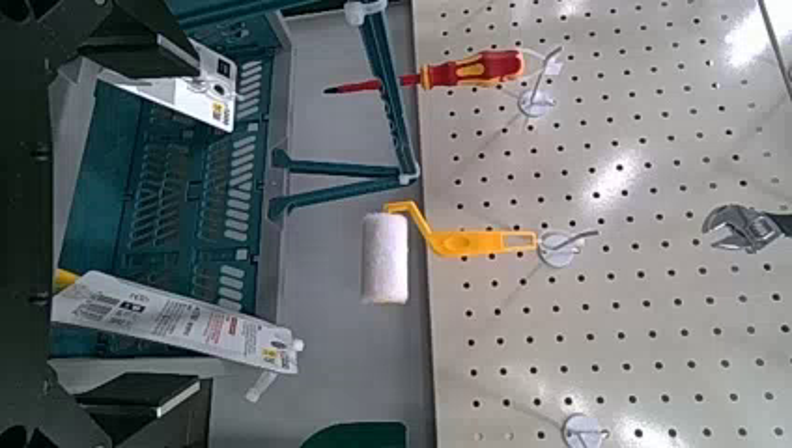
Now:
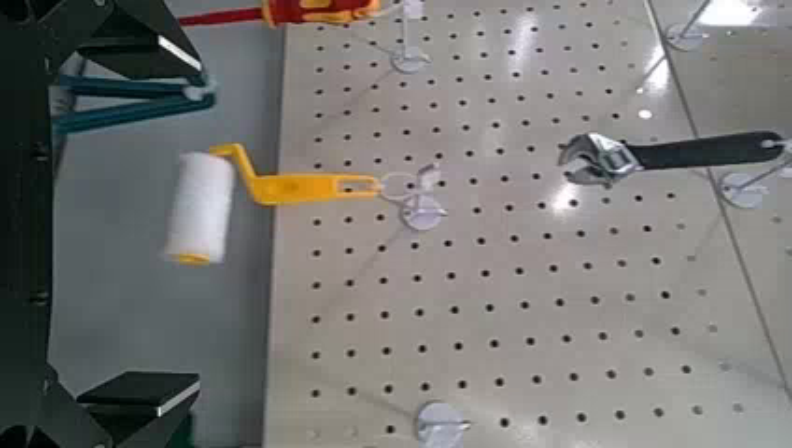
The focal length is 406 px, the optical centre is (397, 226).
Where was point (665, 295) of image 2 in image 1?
[785, 329]
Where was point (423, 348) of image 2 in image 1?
[564, 368]
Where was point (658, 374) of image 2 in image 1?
[777, 398]
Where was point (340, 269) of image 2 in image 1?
[489, 300]
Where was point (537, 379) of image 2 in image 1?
[665, 398]
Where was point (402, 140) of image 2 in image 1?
[534, 182]
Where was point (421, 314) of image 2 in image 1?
[561, 339]
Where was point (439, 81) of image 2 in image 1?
[564, 124]
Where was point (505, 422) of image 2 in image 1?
[639, 433]
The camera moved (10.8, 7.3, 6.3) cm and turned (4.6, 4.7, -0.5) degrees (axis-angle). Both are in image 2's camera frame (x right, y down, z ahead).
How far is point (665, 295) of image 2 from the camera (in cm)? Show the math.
Match in image 1: (785, 329)
Lens distortion: small
With the camera's turn undone = (785, 329) rotated by (-4.6, -4.7, 0.5) degrees = (733, 359)
Disparity in x = 733 - 665 = 68 px
Pixels from centre = 733 - 397 = 336 px
Depth = (focal length · move right - pixels from centre · move ahead) / disparity = (406 · 10.8 - 336 · 6.3) / 68 = (4384.8 - 2116.8) / 68 = 2268 / 68 = 33.4 cm
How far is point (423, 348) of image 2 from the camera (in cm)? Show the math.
Match in image 1: (564, 368)
Lens distortion: small
With the camera's turn undone = (564, 368) rotated by (-4.6, -4.7, 0.5) degrees = (529, 402)
Disparity in x = 529 - 423 = 106 px
Pixels from centre = 529 - 397 = 132 px
Depth = (focal length · move right - pixels from centre · move ahead) / disparity = (406 · 10.8 - 132 · 6.3) / 106 = (4384.8 - 831.6) / 106 = 3553.2 / 106 = 33.5 cm
